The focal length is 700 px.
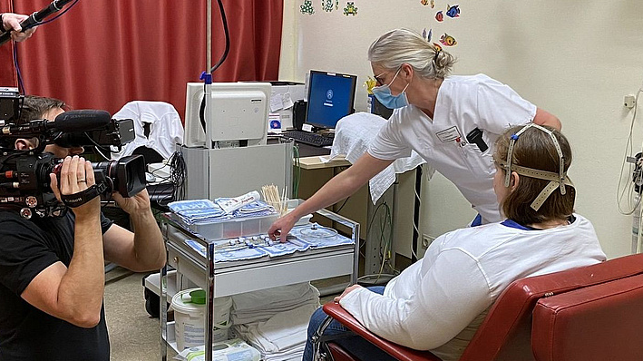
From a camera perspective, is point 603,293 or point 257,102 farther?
point 257,102

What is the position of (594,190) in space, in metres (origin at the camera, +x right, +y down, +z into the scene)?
(1.09, 0.04, 2.80)

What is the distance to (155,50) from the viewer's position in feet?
13.2

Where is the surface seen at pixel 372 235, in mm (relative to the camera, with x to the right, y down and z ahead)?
(265, 286, 3650)

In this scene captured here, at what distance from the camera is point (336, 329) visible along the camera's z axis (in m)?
1.93

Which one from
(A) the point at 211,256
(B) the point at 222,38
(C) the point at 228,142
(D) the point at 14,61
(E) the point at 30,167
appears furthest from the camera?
(B) the point at 222,38

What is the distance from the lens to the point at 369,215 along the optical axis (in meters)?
3.87

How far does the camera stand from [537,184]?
150cm

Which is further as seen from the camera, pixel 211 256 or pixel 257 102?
pixel 257 102

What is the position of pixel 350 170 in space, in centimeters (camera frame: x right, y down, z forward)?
(10, -3, 233)

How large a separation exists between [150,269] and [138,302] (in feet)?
5.21

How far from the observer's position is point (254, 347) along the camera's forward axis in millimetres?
2283

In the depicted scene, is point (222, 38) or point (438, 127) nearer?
point (438, 127)

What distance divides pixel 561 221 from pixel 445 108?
719mm

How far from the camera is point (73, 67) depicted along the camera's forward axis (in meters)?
3.80

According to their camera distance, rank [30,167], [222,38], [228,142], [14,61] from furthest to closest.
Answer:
[222,38] → [14,61] → [228,142] → [30,167]

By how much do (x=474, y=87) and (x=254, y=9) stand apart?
2.56 m

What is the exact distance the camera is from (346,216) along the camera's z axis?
13.6 ft

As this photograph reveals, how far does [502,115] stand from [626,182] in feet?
2.79

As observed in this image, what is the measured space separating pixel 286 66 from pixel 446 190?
63.6 inches

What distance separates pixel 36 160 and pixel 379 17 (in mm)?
2751

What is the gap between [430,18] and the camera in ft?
11.4

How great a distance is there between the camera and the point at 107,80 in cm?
391
